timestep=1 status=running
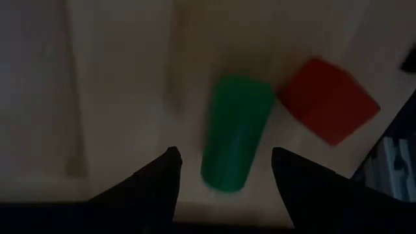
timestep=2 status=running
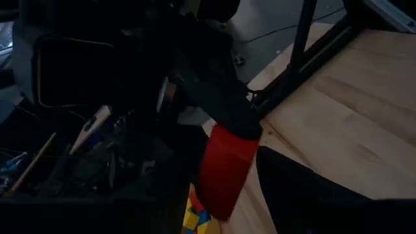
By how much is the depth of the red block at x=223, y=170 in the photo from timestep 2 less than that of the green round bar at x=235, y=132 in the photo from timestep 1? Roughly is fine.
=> 24 millimetres
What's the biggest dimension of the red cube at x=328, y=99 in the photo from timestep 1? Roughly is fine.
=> 44 millimetres
